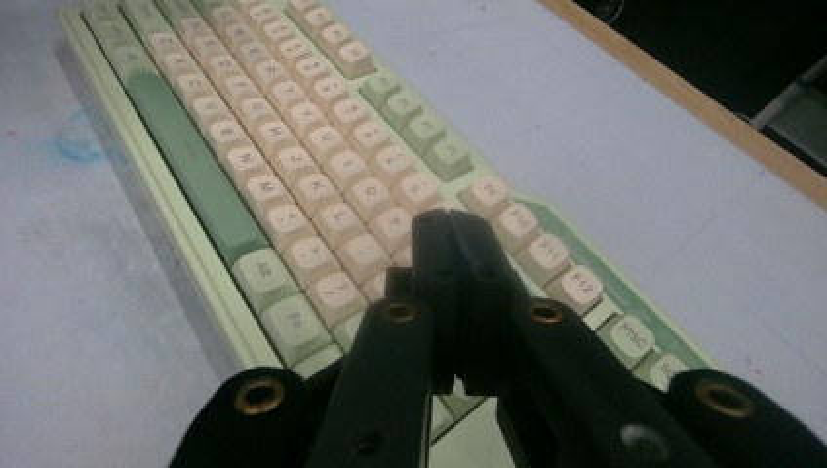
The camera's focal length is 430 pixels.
As a diptych made by cutting this image in two, which panel shows the green space bar, right or left? -> left
In normalised coordinates running from -1 at the right edge to +1 at the left edge, is the green space bar's horizontal coordinate negative or positive? -> positive
